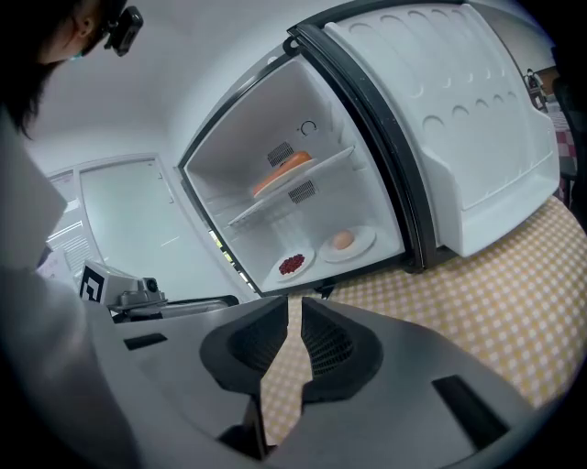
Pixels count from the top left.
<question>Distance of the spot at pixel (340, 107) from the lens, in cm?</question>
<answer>17.3 centimeters from the camera.</answer>
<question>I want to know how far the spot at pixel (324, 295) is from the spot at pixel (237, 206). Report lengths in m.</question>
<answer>0.364 meters</answer>
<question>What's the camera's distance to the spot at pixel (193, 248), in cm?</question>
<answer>That's 130.2 centimeters.</answer>
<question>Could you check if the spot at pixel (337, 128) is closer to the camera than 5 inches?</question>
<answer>No.</answer>
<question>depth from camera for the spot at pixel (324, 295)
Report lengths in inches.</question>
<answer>The spot at pixel (324, 295) sits about 11.6 inches away.</answer>
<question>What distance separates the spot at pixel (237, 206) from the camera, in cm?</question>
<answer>That's 42.6 centimeters.</answer>
